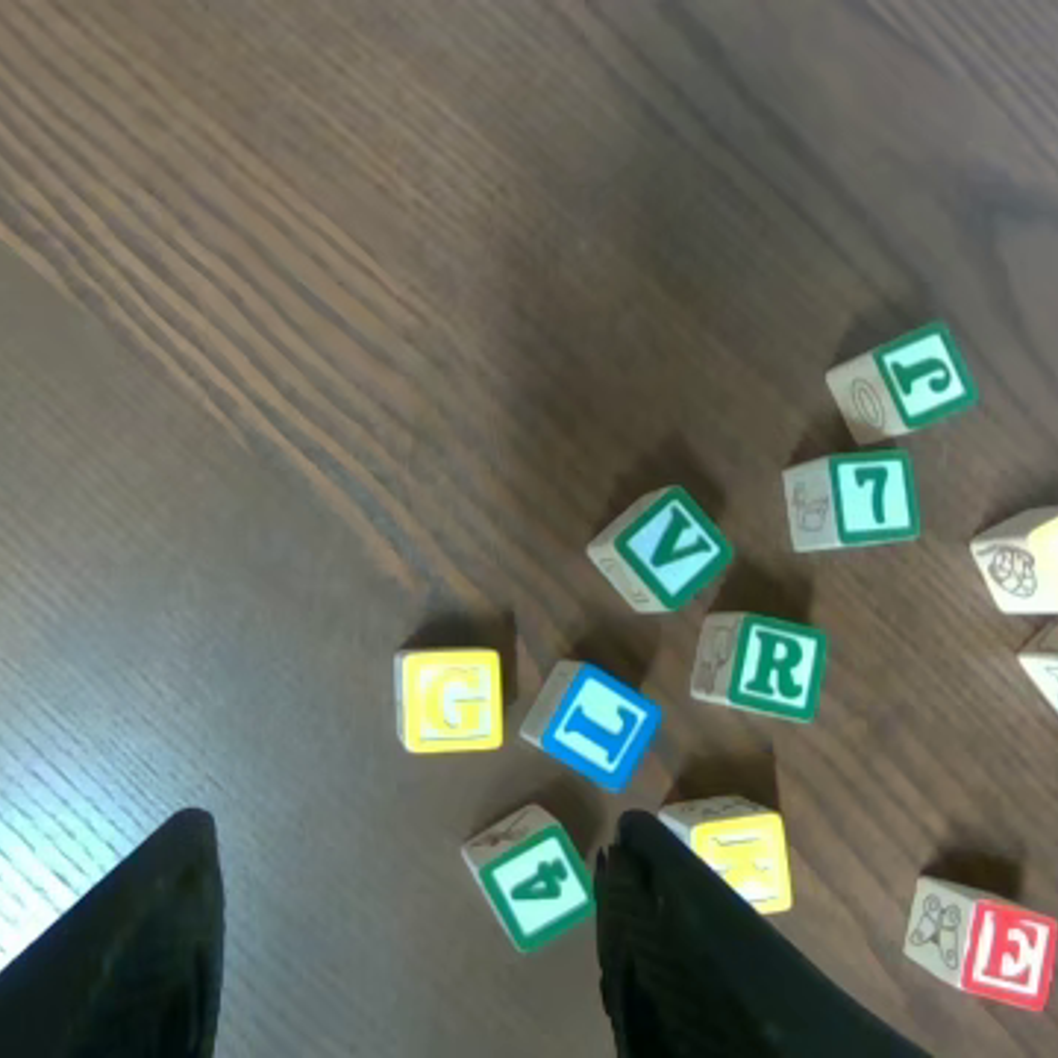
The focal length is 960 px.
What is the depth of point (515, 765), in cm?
32.2
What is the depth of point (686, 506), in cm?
30.5
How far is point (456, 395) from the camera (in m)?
0.332
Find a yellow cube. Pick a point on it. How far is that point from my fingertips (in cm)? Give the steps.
Where the fingertips would meet: pixel (394, 867), depth ~ 9.5 cm
Yellow cube: pixel (445, 677), depth ~ 29.3 cm
Forward = object depth - fingertip depth = 29.3 - 9.5 = 19.8 cm
Right of the fingertips ~ 1.4 cm
Down from the fingertips ~ 1.1 cm
Total distance = sqrt(forward**2 + right**2 + down**2) = sqrt(19.8**2 + 1.4**2 + 1.1**2) = 19.9 cm
